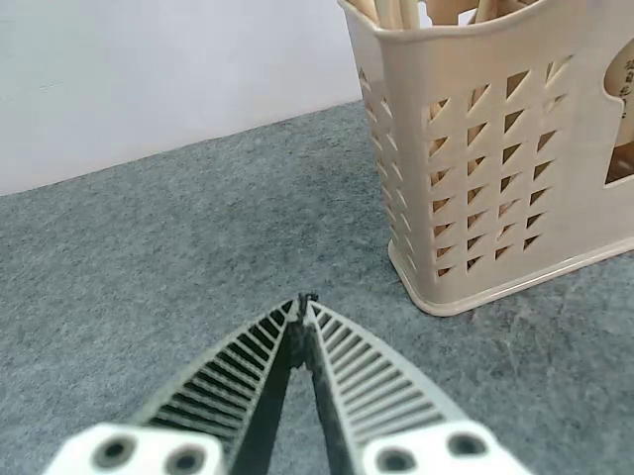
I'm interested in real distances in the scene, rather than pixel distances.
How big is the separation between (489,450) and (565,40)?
0.146 meters

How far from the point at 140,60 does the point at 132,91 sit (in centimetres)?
3.3

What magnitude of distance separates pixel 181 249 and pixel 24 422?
0.148 meters

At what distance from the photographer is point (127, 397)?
262 mm

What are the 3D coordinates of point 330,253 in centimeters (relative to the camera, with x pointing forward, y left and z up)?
(30.7, -1.0, -1.2)

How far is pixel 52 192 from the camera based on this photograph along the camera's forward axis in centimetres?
46.9

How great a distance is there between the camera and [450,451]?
0.071 m

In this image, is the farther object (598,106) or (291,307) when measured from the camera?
(598,106)

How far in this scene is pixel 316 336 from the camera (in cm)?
11.3

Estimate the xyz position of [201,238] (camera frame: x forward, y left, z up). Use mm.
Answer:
(353, 91, -2)

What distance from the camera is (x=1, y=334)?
32.7 cm

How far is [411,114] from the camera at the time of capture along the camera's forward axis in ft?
0.545

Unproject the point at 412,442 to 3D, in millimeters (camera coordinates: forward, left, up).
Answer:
(73, -16, -33)

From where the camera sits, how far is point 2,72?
0.413m

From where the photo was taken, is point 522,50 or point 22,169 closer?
point 522,50

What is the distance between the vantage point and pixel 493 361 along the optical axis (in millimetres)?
224

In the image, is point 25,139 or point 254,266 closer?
point 254,266

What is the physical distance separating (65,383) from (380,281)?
8.14 inches

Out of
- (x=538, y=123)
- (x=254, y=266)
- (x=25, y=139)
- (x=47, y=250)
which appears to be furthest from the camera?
(x=25, y=139)

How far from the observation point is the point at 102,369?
0.922ft

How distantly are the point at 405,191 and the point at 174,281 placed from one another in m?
0.196

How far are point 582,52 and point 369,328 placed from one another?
165mm

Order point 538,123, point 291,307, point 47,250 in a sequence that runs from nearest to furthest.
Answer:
point 291,307, point 538,123, point 47,250
